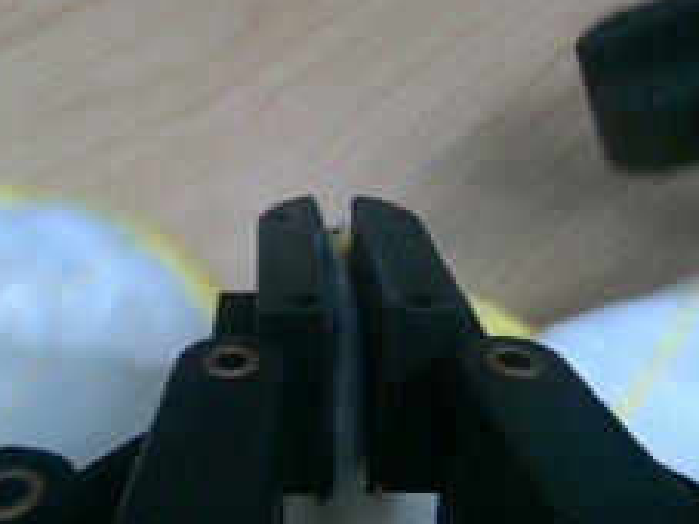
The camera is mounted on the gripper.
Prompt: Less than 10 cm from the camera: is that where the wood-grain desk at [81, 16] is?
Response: No

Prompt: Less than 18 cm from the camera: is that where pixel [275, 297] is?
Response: Yes

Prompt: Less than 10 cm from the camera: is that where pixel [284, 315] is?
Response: Yes

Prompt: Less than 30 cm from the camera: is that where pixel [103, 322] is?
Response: Yes

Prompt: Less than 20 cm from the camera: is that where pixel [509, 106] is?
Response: No

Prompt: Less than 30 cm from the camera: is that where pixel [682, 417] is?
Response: Yes

